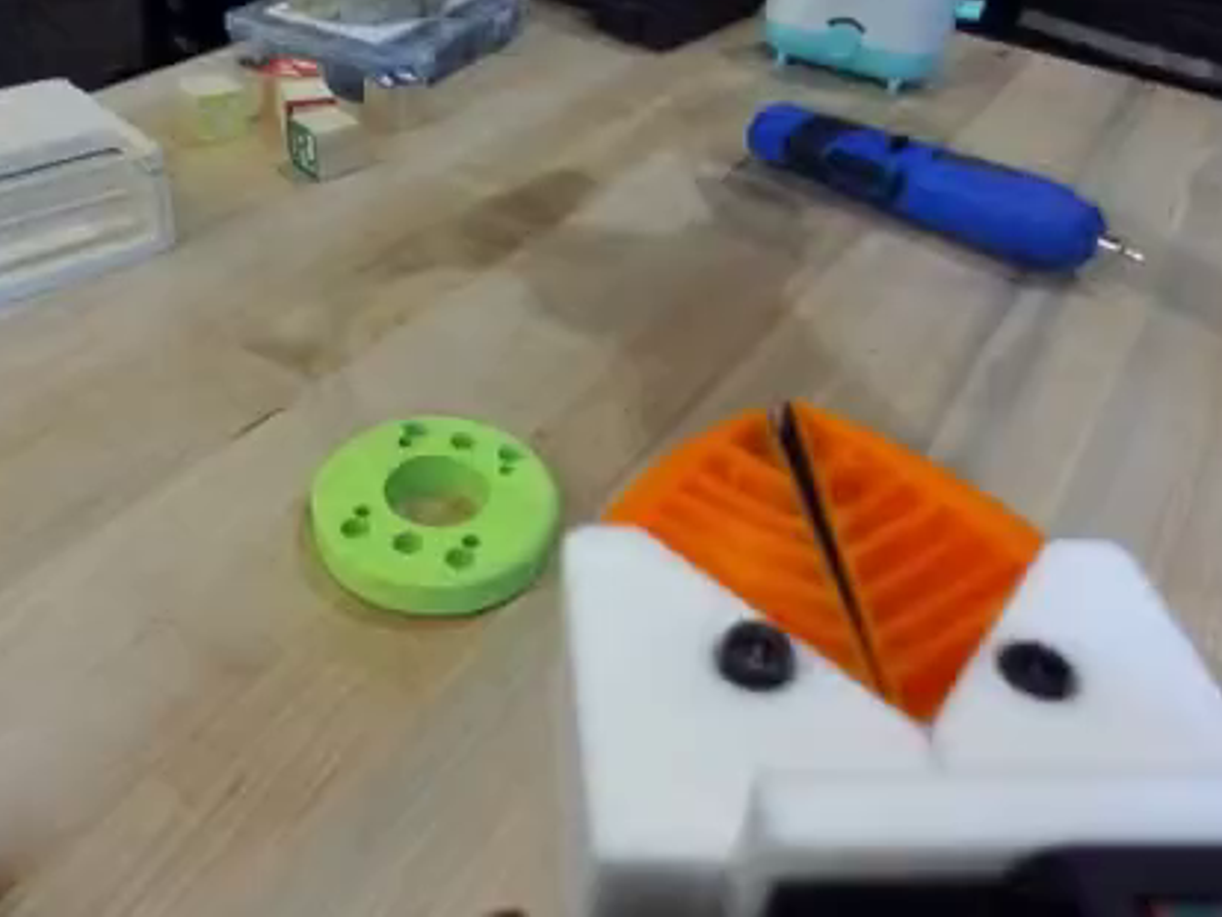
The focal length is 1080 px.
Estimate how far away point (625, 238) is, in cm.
58.5
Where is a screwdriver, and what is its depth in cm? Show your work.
Location: (998, 208)
Edges: (749, 127), (1142, 258)
Span in pixels = √((1142 − 749)² + (258 − 127)²) = 414 px
True span ≈ 23.4 cm
Distance from the camera = focal length × true span / span in pixels = 1080 × 23.4 / 414 = 61.0 cm
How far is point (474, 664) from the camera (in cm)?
35.3
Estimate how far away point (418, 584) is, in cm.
35.4
